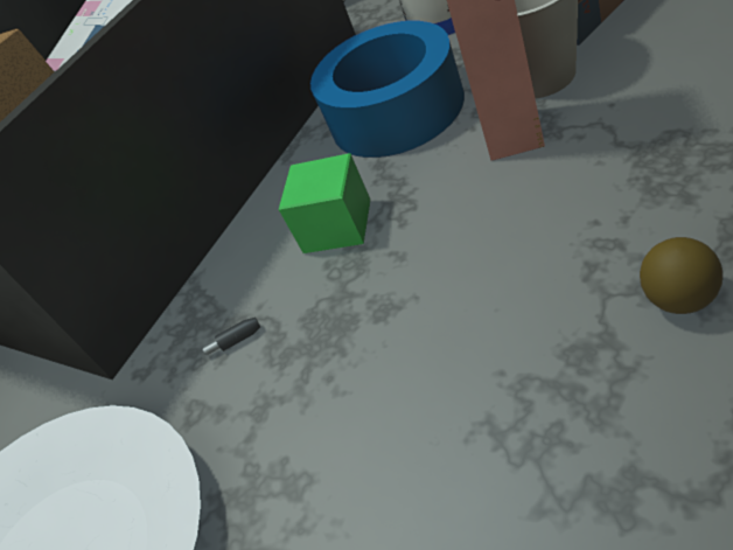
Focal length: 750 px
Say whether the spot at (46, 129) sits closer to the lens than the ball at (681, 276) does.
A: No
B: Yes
A: No
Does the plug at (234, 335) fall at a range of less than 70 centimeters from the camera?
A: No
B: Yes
B: Yes
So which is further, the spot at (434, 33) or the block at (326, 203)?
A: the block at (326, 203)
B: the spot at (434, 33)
B: the spot at (434, 33)
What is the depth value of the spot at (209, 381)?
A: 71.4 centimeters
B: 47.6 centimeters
B: 47.6 centimeters
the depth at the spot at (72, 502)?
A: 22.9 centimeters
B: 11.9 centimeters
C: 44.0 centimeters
C: 44.0 centimeters
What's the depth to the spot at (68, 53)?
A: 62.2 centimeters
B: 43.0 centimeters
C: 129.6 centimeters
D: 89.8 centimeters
A: 62.2 centimeters
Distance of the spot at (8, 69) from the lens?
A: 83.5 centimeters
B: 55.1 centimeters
B: 55.1 centimeters
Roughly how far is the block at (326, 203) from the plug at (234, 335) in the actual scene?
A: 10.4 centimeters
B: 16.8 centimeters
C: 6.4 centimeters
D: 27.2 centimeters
A: 10.4 centimeters
